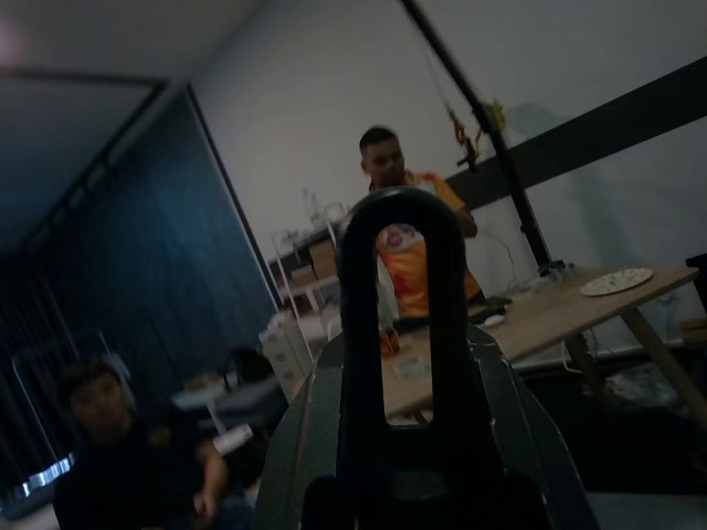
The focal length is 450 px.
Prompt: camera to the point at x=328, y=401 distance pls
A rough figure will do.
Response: That's 8 cm.

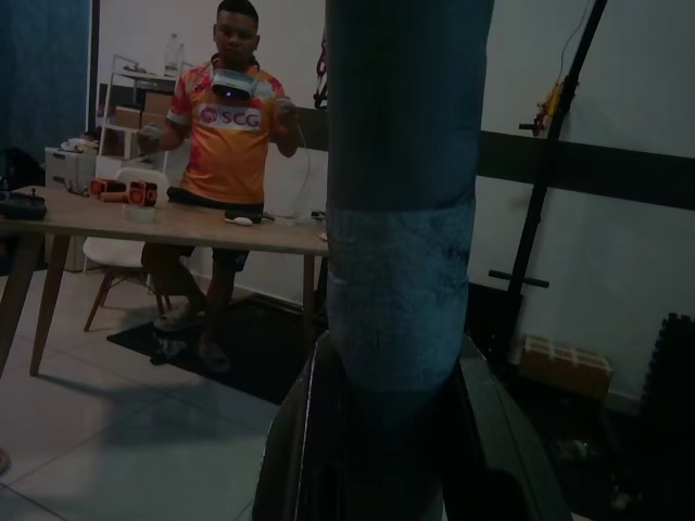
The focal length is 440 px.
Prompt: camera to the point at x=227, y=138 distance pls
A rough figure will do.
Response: That's 161 cm.

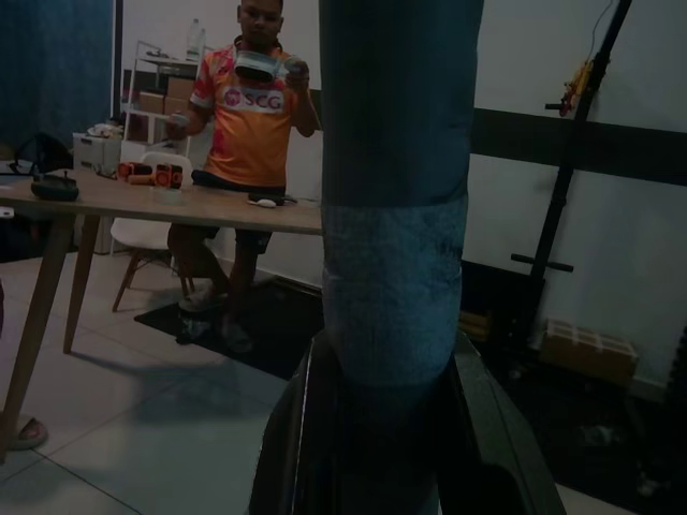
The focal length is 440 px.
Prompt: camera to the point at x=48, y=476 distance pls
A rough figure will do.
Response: That's 105 cm.

